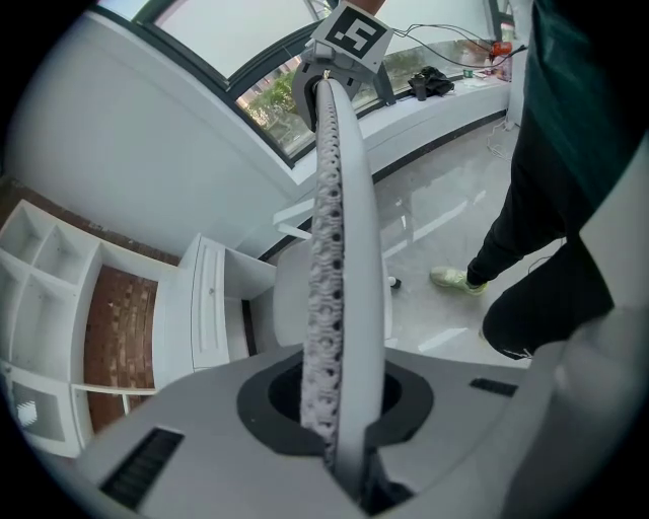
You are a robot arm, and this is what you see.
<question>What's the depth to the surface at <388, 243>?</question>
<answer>about 95.3 cm</answer>
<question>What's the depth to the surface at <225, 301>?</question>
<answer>about 120.2 cm</answer>
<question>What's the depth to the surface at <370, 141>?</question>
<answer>about 80.4 cm</answer>
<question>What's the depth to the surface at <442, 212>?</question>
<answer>about 82.5 cm</answer>
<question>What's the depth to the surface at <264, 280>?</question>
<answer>about 121.3 cm</answer>
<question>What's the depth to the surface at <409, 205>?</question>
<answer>about 94.7 cm</answer>
